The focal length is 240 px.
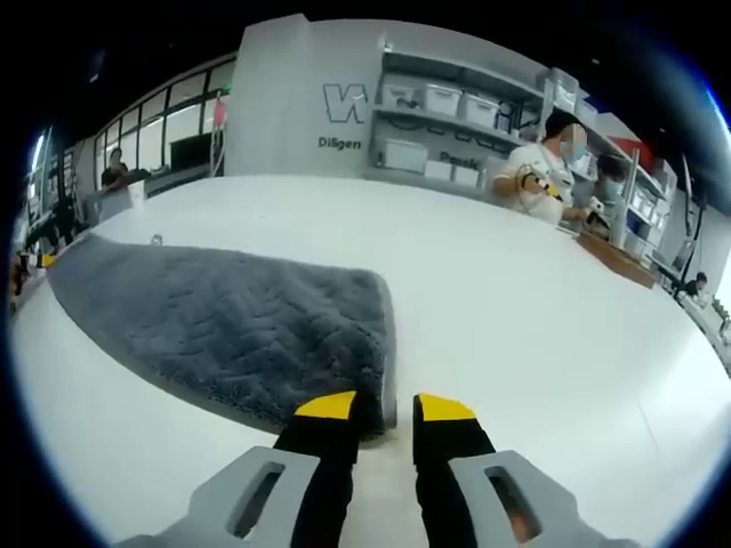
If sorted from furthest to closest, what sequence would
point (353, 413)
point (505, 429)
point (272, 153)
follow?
point (272, 153) → point (505, 429) → point (353, 413)

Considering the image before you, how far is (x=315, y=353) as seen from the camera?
14.1cm

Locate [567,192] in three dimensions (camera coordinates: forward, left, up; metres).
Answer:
(0.920, -0.995, 0.484)

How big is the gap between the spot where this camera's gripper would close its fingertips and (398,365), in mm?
25

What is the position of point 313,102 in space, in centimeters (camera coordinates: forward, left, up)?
(198.0, 68.4, 194.0)

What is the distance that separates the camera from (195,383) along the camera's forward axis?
0.338 ft

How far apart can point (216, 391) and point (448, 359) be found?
0.153m

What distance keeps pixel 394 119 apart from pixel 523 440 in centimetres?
266.1

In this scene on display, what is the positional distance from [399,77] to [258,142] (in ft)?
5.512

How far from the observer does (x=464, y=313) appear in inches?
8.44

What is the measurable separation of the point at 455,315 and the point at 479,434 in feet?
0.481

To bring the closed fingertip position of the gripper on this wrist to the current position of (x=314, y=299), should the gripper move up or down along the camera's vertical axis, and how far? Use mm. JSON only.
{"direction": "up", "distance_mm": 43}

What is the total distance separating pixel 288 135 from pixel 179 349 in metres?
2.778

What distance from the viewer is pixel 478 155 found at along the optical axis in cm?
220.0

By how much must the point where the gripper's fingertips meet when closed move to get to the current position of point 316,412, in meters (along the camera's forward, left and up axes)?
(-0.041, 0.036, 0.003)

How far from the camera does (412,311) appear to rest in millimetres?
207

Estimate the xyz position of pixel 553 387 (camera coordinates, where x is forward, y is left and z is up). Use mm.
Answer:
(140, -137, -81)

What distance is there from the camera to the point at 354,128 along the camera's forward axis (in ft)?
7.063

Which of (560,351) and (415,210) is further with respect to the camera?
(415,210)

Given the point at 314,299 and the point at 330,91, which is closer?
the point at 314,299

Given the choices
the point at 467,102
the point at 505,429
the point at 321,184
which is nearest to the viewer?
the point at 505,429

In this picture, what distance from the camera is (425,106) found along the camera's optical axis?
58.76 inches

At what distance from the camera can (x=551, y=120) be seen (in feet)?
2.569

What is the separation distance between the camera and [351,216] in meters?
0.428

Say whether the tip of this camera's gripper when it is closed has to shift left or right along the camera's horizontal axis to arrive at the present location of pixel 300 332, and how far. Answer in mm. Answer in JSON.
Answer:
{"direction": "left", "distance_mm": 62}

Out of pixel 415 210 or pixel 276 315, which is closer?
pixel 276 315

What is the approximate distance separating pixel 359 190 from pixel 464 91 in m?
2.284
